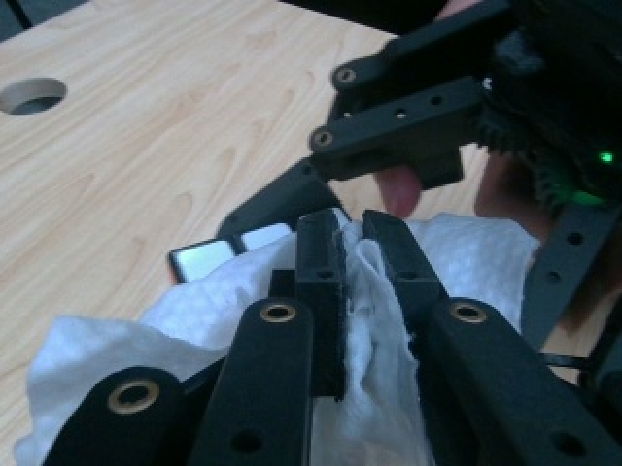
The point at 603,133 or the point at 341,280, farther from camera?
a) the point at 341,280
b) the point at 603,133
b
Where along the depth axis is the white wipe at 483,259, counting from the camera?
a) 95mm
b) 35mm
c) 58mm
a
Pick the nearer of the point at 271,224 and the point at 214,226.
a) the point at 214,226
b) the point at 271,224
b
